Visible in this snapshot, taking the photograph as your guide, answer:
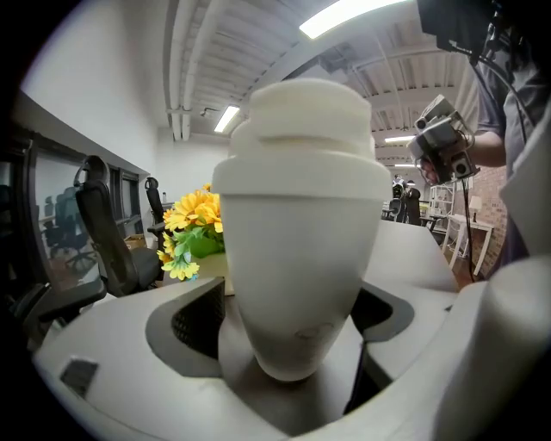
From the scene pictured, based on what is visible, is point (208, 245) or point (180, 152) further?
point (180, 152)

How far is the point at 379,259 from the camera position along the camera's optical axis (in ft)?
1.130

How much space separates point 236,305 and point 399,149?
6.219 m

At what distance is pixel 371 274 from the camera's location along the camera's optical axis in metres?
0.277

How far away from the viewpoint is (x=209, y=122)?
9.490 feet

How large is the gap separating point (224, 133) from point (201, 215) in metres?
4.232

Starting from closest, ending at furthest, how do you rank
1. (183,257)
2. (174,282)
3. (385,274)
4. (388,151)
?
1. (183,257)
2. (174,282)
3. (385,274)
4. (388,151)

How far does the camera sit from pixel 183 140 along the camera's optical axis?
2649 millimetres

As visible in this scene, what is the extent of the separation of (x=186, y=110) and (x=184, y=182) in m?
1.855

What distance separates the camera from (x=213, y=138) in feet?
10.346

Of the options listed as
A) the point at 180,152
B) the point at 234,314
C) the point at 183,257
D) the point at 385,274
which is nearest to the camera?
the point at 183,257

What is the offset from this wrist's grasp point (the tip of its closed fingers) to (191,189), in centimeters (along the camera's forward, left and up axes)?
(285.4, 250.3, 76.6)

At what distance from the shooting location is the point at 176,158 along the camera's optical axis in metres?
2.606

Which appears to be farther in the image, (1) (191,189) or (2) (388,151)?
(2) (388,151)

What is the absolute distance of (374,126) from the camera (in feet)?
9.005

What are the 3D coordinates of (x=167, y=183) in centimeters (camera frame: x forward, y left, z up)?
(252.3, 294.7, 82.1)

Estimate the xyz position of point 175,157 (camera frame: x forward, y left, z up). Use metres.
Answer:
(2.576, 2.845, 1.515)

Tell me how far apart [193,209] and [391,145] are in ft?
19.946

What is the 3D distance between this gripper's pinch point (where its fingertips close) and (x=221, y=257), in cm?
12.2

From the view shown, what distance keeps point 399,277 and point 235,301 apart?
378 mm

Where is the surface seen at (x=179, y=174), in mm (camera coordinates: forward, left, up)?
(2712, 2736, 1071)

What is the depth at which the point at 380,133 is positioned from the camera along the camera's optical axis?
114.73 inches

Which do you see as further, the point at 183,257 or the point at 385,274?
the point at 385,274

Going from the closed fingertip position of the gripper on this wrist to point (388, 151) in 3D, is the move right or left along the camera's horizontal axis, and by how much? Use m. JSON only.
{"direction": "right", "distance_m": 4.022}

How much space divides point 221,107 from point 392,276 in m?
3.808

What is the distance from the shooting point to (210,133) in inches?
118.37

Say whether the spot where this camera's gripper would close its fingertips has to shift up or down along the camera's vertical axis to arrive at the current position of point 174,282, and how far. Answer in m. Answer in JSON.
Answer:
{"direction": "down", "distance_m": 0.088}
